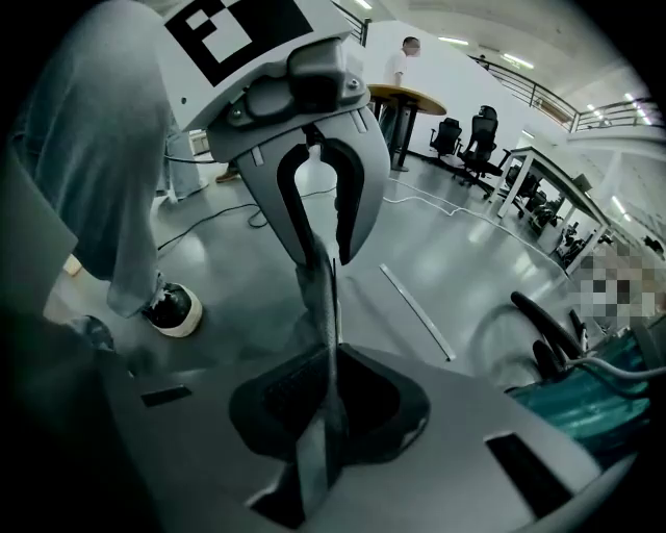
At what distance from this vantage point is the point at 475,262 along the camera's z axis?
1.659 ft

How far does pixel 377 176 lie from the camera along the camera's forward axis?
0.320ft

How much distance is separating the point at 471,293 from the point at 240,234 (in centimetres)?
79.2

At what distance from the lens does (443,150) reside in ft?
7.71

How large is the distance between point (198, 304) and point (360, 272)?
1.364 feet

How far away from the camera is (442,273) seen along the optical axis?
1.467 ft

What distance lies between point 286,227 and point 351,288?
0.966 feet

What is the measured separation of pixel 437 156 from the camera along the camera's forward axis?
2.58 metres

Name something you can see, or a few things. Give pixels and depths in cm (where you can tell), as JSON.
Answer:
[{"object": "thin rod", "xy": [416, 308], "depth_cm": 35.5}, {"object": "black hose", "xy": [546, 323]}, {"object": "table", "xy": [406, 99]}, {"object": "bag", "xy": [325, 312], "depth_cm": 11.5}]

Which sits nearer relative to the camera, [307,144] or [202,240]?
[307,144]

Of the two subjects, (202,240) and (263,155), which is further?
(202,240)

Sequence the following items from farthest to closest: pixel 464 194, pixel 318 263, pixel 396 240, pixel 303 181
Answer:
pixel 464 194
pixel 303 181
pixel 396 240
pixel 318 263

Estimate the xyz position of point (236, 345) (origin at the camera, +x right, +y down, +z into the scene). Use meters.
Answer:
(-0.195, 0.154, 0.269)

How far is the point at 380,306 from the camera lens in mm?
354

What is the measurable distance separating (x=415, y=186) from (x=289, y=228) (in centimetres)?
132.5

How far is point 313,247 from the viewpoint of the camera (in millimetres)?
123

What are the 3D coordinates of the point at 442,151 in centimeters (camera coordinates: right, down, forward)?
(219.2, -236.5, 237.8)

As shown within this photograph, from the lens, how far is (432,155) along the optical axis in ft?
8.71
